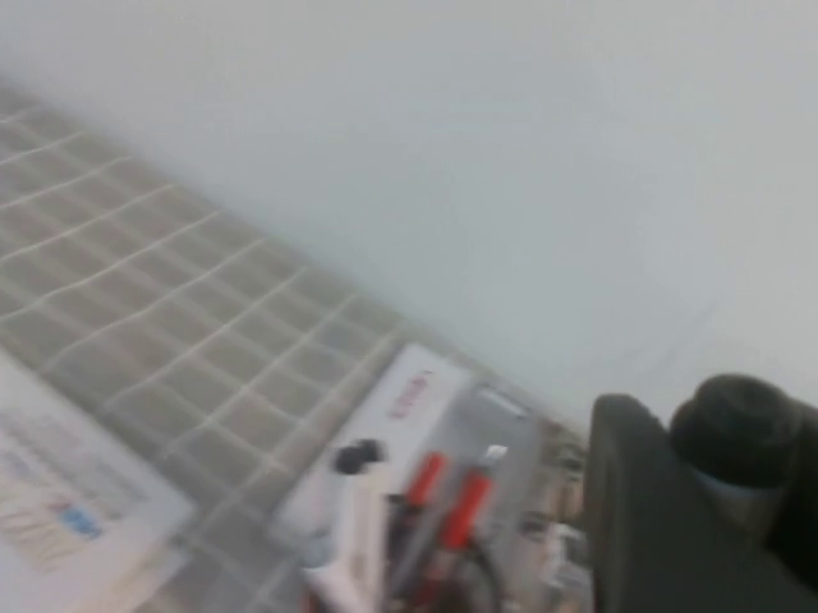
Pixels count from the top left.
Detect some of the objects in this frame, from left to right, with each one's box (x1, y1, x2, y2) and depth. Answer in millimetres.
white book: [0, 351, 194, 613]; 399 mm
white box: [270, 345, 472, 545]; 577 mm

